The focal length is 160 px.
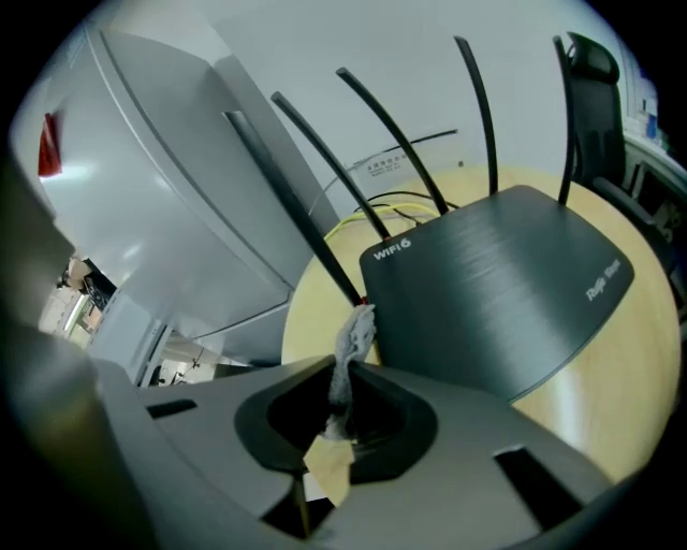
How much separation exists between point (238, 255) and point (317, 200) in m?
0.32

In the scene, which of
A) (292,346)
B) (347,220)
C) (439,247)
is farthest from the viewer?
(347,220)

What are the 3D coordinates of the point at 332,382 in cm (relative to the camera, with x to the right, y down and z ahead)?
(-0.8, 7.4, 9.6)

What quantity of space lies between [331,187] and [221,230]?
0.33m

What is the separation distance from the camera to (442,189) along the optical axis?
0.909 feet

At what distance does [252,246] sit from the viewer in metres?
0.29

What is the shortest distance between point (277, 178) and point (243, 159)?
42.3 cm

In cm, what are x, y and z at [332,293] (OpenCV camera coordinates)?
(-1.6, 3.1, 22.9)

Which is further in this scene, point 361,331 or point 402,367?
point 361,331

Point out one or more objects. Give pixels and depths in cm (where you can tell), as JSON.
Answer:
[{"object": "router", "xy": [506, 290]}, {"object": "grey cloth", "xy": [352, 343], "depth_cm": 10.5}]

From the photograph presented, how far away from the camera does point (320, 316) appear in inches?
8.32

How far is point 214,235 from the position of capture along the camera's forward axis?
0.671ft

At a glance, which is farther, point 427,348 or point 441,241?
point 441,241

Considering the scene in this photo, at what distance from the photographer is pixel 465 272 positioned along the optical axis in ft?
0.36

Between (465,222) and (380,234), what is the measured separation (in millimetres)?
94

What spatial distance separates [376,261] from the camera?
0.538 feet

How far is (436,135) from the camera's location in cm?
29.6

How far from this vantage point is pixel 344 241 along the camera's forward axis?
0.30 metres
